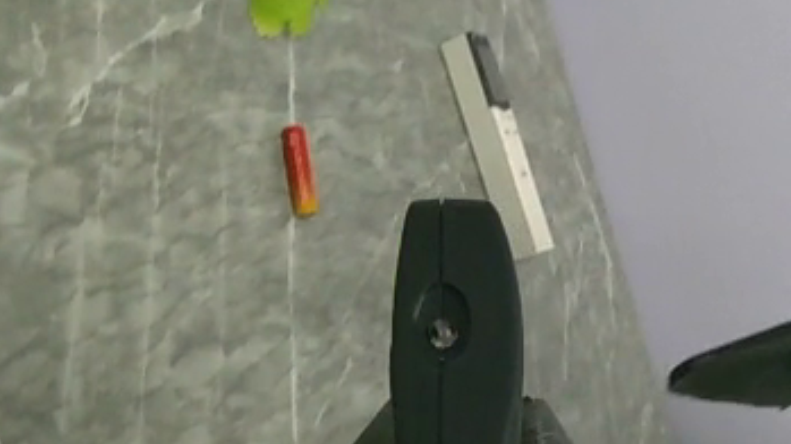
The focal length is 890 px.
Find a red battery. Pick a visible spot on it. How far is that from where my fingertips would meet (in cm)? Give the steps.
Where the fingertips would meet: pixel (480, 415), depth ≈ 14.9 cm
Red battery: pixel (295, 139), depth ≈ 41.3 cm
Forward = object depth − fingertip depth = 41.3 − 14.9 = 26.4 cm
Right of the fingertips ≈ -9.7 cm
Down from the fingertips ≈ -9.7 cm
Distance = √(forward² + right² + down²) = √(26.4² + (-9.7)² + (-9.7)²) = 29.8 cm
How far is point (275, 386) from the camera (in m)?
0.370
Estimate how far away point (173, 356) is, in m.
0.327
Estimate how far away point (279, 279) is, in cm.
39.0
